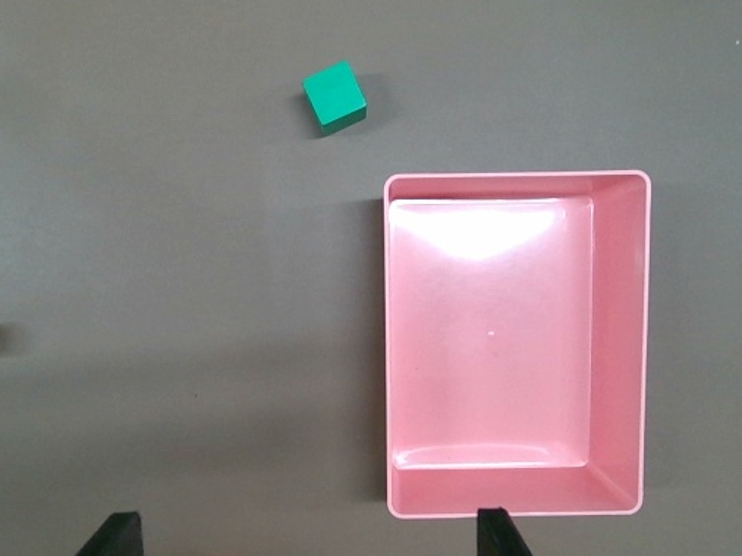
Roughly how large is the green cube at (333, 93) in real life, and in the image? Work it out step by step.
Real size ≈ 5.7 cm
Edges: (324, 70), (347, 125)
Apparent size = sqrt((347 - 324)^2 + (125 - 70)^2) = 60 px
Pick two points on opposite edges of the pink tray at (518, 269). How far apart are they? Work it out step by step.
Real size ≈ 25.2 cm
Edges: (387, 346), (645, 343)
Apparent size = sqrt((645 - 387)^2 + (346 - 343)^2) = 258 px
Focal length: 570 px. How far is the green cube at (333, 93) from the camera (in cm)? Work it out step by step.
Distance = focal length * real size / apparent size = 570 * 5.7 / 60 = 54.1 cm
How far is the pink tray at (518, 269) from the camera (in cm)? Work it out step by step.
Distance = focal length * real size / apparent size = 570 * 25.2 / 258 = 55.7 cm
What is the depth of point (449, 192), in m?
0.578
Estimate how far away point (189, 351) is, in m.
0.625
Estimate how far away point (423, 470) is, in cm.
63.0
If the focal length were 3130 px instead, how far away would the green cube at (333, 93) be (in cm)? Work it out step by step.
Distance = focal length * real size / apparent size = 3130 * 5.7 / 60 = 297.4 cm
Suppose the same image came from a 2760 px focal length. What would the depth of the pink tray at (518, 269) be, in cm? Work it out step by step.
Distance = focal length * real size / apparent size = 2760 * 25.2 / 258 = 269.6 cm
